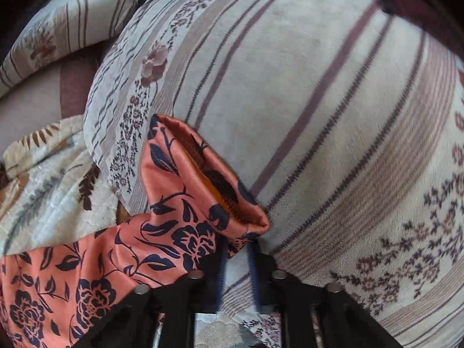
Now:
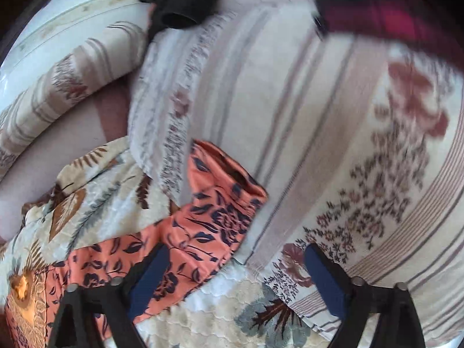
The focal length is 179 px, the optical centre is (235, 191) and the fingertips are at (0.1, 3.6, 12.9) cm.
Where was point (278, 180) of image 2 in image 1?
[296, 201]
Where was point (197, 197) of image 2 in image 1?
[154, 211]
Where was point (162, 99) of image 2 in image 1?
[132, 64]
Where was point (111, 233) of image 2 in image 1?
[43, 239]
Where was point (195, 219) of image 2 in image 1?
[148, 241]
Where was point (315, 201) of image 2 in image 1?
[364, 235]
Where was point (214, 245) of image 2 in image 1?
[172, 274]
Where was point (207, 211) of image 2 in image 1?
[167, 231]
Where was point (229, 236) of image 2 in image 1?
[197, 265]
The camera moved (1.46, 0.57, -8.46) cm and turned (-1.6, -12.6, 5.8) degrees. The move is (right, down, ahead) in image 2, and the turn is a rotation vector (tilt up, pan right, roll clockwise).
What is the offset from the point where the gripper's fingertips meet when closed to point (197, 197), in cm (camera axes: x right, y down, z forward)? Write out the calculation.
Match in image 1: (154, 211)
Lens distortion: small
Corrected for the turn = (154, 211) rotated by (1.6, 12.6, -5.8) degrees = (200, 210)
Disparity in y = 210 - 197 = 13 px
Pixels from centre = 210 - 191 = 19 px
Depth = (focal length × move down - pixels from centre × move ahead) / disparity = (179 × 0.57 - 19 × (-8.46)) / 13 = (102.03 - (-160.74)) / 13 = 262.77 / 13 = 20.2 cm
Right of the camera = (x - centre x) × depth / focal length = (197 - 235) × 20.2 / 179 = -4.3 cm
Down from the camera = (y - centre y) × depth / focal length = (197 - 191) × 20.2 / 179 = 0.7 cm
From the fingertips = (right, down, depth) - fingertips = (-4.3, 0.7, 20.2) - (0.1, 3.6, 12.9) = (-4.4, -2.9, 7.3) cm
Between the fingers? no
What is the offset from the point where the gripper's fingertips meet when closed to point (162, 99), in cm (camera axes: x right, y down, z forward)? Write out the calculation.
Match in image 1: (132, 64)
Lens distortion: too large to triangulate
Estimated depth ≈ 25.8 cm
Right of the camera ≈ -12.4 cm
Down from the camera ≈ -15.8 cm
From the fingertips = (right, down, depth) - fingertips = (-12.4, -15.8, 25.8) - (0.1, 3.6, 12.9) = (-12.5, -19.4, 12.9) cm
Between the fingers? no
